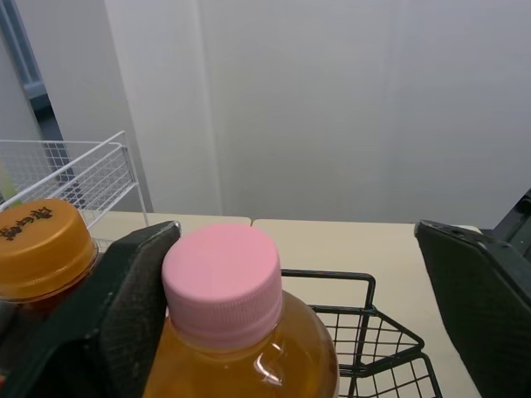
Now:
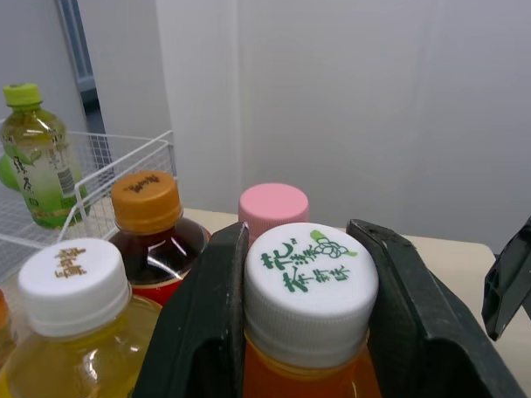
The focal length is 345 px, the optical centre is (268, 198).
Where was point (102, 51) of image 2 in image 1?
[47, 51]
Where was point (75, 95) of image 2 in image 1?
[23, 103]
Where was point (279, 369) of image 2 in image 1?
on the gripper
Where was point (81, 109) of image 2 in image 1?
[32, 117]
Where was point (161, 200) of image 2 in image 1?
[55, 244]
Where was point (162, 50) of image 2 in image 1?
[114, 45]
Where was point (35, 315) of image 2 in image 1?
out of view
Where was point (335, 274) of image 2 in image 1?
out of view
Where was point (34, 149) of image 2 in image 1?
out of view
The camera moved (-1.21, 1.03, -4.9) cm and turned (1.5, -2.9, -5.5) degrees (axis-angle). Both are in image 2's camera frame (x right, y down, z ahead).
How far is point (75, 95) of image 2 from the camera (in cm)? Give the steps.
Match in image 1: (23, 103)
Lens distortion: small
Without the rotation = (23, 103) rotated by (-1.5, 2.9, 5.5) degrees = (59, 94)
Parallax in x = 59 - 75 = -16 px
Pixels from centre = 59 - 268 = -209 px
Depth = (focal length · move right - pixels from centre · move ahead) / parallax = (345 · (-1.21) - (-209) · (-4.9)) / (-16) = (-417.45 - 1024.1) / (-16) = -1441.55 / (-16) = 90.1 cm
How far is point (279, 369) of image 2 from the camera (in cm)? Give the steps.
Match in image 1: it moves with the camera, so can't triangulate
Estimated depth ≈ 7.8 cm
